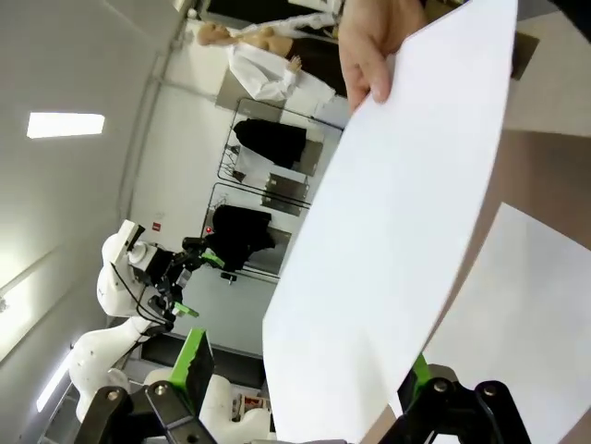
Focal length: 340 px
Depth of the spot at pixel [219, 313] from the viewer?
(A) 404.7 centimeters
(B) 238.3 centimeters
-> A
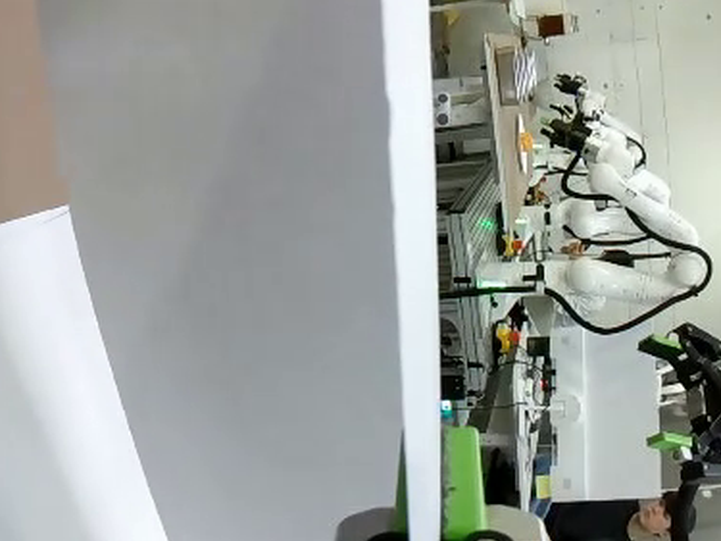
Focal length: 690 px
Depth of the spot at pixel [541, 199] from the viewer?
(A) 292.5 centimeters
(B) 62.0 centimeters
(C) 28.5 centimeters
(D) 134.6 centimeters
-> A
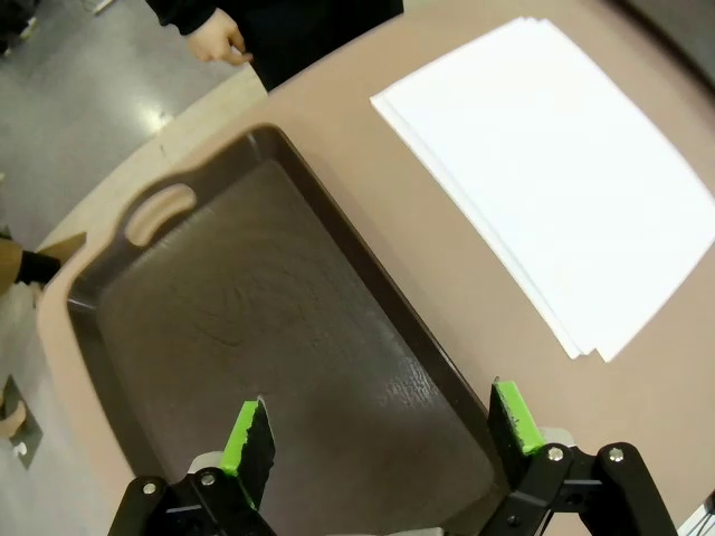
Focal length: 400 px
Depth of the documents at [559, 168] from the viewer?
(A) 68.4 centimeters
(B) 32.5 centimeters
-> B
